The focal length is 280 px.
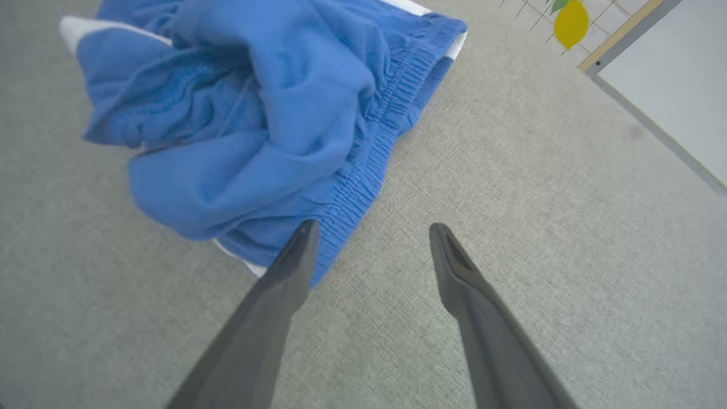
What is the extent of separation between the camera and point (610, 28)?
1.907ft

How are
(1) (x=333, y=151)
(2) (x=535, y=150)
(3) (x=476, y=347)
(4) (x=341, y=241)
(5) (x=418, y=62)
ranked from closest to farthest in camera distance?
(3) (x=476, y=347) → (1) (x=333, y=151) → (4) (x=341, y=241) → (5) (x=418, y=62) → (2) (x=535, y=150)

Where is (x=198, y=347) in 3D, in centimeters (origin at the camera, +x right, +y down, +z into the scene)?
(-7.8, 6.9, 13.1)

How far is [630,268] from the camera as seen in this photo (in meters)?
0.19

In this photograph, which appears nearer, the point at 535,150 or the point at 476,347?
the point at 476,347

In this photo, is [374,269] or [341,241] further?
[374,269]

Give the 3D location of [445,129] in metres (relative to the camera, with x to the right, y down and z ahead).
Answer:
(0.057, -0.051, 0.197)

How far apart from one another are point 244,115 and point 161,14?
0.07 m

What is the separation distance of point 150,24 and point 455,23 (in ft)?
0.54

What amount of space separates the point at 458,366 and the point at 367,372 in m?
0.05

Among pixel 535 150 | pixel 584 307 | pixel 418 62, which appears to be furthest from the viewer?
pixel 535 150

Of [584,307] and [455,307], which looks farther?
[584,307]

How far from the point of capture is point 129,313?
0.429ft

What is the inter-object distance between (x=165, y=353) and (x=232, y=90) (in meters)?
0.12

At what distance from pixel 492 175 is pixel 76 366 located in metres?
0.25

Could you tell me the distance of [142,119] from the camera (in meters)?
0.10

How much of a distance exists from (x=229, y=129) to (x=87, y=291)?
11.4 cm

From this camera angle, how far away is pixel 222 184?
92 mm

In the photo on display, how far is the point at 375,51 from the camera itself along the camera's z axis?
0.13 meters

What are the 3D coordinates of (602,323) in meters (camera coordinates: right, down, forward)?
(0.150, 0.076, 0.171)

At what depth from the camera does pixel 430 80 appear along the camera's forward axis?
18.2 centimetres

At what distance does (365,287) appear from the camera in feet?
0.49

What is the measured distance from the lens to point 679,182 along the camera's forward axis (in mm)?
255
